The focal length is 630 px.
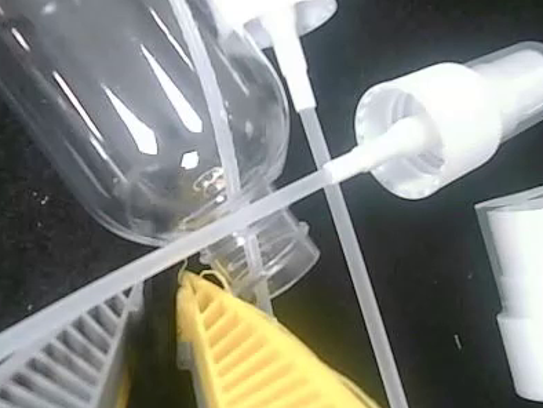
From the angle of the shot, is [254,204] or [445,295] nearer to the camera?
[254,204]

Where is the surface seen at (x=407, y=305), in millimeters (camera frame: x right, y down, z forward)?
(30, 23, 144)

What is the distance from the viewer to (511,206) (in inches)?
5.55

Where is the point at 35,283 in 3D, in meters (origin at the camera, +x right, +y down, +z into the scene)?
(-0.051, 0.017, 0.132)

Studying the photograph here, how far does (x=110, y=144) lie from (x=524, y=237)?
0.087 meters

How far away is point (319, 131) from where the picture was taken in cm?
14.0

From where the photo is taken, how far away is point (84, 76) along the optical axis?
102 mm

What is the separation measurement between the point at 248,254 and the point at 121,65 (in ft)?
0.135

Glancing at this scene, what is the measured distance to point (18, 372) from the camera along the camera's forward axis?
9.2 centimetres

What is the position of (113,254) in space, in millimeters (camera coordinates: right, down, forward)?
(-35, 11, 135)

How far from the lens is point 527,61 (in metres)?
0.137

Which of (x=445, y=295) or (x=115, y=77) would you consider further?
(x=445, y=295)

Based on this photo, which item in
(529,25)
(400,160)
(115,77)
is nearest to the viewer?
(115,77)

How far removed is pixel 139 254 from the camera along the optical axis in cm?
13.5

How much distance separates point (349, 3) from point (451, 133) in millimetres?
46

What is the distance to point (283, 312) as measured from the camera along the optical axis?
0.456 ft

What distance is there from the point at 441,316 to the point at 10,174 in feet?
0.332

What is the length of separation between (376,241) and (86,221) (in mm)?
65

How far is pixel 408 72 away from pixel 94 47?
77 mm

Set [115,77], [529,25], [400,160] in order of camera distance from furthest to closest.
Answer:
1. [529,25]
2. [400,160]
3. [115,77]

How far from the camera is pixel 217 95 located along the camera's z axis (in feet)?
0.348

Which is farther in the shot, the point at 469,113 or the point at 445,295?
the point at 445,295

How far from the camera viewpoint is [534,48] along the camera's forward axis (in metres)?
0.144
